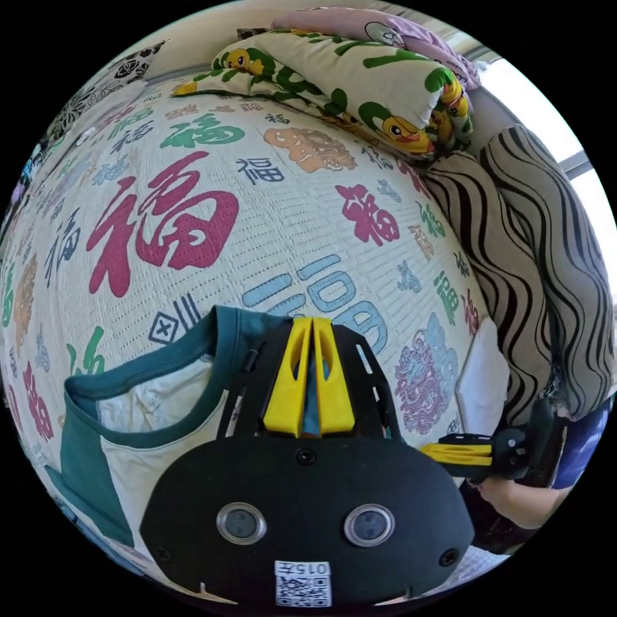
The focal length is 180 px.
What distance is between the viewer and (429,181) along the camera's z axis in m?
0.382

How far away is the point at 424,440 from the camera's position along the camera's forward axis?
208 millimetres

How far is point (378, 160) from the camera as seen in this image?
0.331 m

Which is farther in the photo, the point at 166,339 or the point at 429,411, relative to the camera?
the point at 429,411

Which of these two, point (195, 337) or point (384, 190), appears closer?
point (195, 337)

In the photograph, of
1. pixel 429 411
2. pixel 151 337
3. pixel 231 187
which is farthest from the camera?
pixel 429 411

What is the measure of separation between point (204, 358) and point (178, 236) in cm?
12.9

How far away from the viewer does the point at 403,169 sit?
37.2cm

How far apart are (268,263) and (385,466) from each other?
0.183 metres

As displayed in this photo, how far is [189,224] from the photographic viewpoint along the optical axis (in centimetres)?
15.5

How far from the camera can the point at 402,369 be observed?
21.4 cm

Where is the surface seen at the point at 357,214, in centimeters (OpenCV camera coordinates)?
(7.2, -15.3, 24.5)

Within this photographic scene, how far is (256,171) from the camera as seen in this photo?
0.199 metres

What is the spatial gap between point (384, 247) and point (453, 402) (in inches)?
12.12

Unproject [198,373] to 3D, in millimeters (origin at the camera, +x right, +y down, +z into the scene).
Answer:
(-97, 50, 135)

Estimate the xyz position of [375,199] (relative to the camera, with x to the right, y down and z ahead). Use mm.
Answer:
(116, -208, 274)

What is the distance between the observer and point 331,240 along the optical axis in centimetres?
21.5

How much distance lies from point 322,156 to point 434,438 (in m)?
0.535

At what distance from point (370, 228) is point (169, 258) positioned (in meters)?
0.266

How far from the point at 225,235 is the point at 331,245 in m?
0.124

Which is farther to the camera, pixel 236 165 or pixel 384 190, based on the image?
pixel 384 190

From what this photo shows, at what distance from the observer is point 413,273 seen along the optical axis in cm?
26.4

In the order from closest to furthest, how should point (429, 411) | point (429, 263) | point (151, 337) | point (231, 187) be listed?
point (151, 337) → point (231, 187) → point (429, 411) → point (429, 263)
